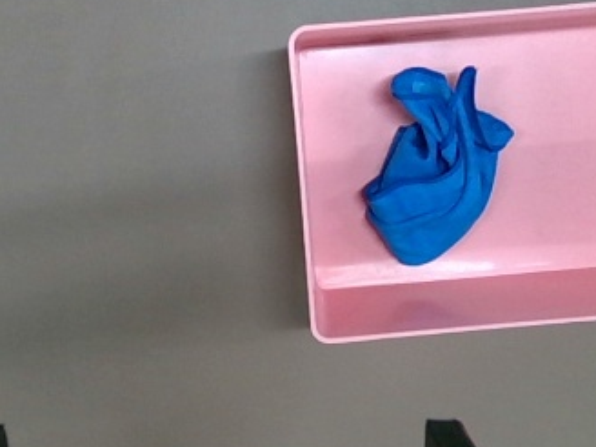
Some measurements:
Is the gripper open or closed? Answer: It looks open.
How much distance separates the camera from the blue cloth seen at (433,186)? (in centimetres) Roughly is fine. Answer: 59
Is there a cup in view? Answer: No, there is no cup in view.
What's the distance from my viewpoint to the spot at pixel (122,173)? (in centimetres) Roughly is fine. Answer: 61
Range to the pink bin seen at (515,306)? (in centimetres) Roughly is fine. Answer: 59
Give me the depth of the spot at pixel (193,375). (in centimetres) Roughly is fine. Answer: 66
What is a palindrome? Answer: A palindrome is a word or phrase that reads the same forwards and backwards.
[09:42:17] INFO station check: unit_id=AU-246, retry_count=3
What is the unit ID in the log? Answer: AU-246
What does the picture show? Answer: A crumpled blue cloth-like item lies in a pink tray on a plain grey surface, with dark gripper tips at the bottom edge.
